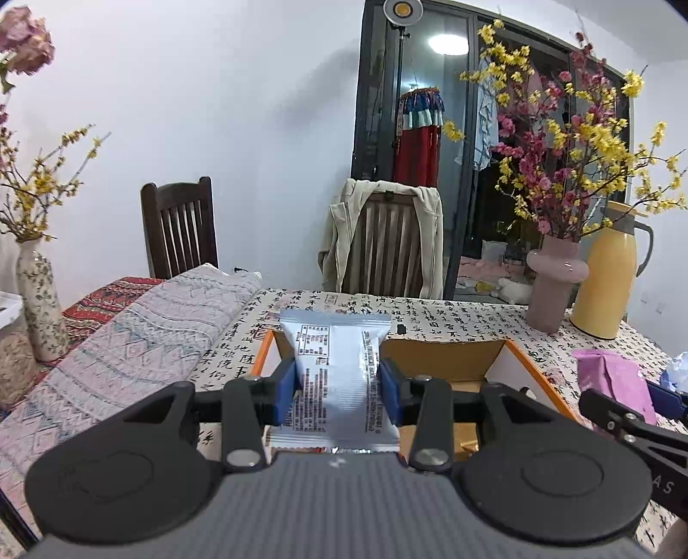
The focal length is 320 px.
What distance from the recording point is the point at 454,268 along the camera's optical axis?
213.1 cm

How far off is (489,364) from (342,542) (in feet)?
1.441

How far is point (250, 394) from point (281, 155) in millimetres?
1851

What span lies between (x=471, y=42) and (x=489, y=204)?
1.685 meters

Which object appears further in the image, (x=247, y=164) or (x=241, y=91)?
(x=247, y=164)

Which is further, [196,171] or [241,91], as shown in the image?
[241,91]

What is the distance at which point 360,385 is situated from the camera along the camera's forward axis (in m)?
0.129

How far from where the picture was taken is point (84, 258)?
0.548 metres

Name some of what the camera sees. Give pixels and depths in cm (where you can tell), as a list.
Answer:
- orange-rimmed cardboard box (533,379): 32.5 cm
- silver-white snack packet (340,366): 13.3 cm
- pink packet (611,383)

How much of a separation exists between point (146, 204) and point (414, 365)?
0.801 m

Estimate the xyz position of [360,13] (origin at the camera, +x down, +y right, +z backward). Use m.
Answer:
(-1.769, 0.135, -1.536)

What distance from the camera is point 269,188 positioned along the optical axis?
70.12 inches

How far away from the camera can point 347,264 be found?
1444 mm

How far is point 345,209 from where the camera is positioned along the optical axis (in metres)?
1.368

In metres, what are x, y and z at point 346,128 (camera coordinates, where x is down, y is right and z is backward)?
(-0.958, 0.043, -1.806)

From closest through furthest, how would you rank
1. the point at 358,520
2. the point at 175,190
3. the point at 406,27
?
the point at 358,520, the point at 175,190, the point at 406,27

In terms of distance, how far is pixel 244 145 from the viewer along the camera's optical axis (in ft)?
4.829

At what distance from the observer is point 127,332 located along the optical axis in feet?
1.371
